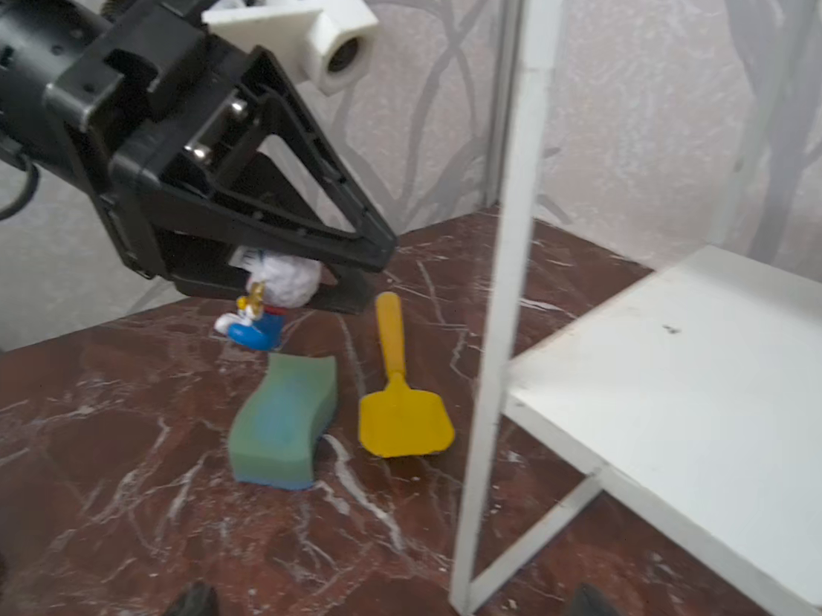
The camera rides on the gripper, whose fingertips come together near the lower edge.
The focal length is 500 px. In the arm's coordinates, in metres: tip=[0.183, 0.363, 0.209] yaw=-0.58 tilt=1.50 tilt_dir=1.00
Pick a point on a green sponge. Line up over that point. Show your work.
Green sponge: at (285, 415)
Where the gripper would land: below the picture
Error right in the picture ≈ -0.074 m
Error up in the picture ≈ 0.235 m
Picture right, in the arm's axes = (cos(yaw), sin(yaw)) = (cos(-0.58), sin(-0.58)) = (0.836, -0.548)
Picture up, in the arm's axes = (-sin(yaw), cos(yaw)) = (0.548, 0.836)
Move = error right · picture right + error up · picture up = -0.074 · (0.836, -0.548) + 0.235 · (0.548, 0.836) = (0.067, 0.237) m
New position = tip + move = (0.183, 0.363) + (0.067, 0.237) = (0.250, 0.600) m
Length of the move = √(0.067² + 0.237²) = 0.246 m
Lined up to begin with (within 0.02 m)? 0.246 ≥ 0.02, so no
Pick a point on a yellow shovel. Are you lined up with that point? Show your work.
Yellow shovel: at (404, 424)
Where the gripper would land: below the picture
Error right in the picture ≈ 0.016 m
Error up in the picture ≈ 0.249 m
Picture right, in the arm's axes = (cos(yaw), sin(yaw)) = (cos(-0.58), sin(-0.58)) = (0.836, -0.548)
Picture up, in the arm's axes = (-sin(yaw), cos(yaw)) = (0.548, 0.836)
Move = error right · picture right + error up · picture up = 0.016 · (0.836, -0.548) + 0.249 · (0.548, 0.836) = (0.150, 0.199) m
New position = tip + move = (0.183, 0.363) + (0.150, 0.199) = (0.333, 0.562) m
Length of the move = √(0.150² + 0.199²) = 0.249 m
Lined up (within 0.02 m)? 0.249 ≥ 0.02, so no
